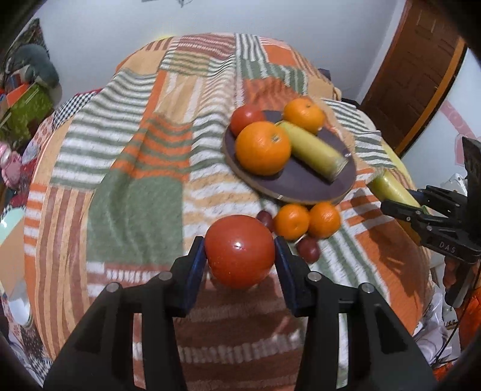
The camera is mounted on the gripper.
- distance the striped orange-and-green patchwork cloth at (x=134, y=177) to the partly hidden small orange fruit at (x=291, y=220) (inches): 6.9
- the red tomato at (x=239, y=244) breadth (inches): 1.5
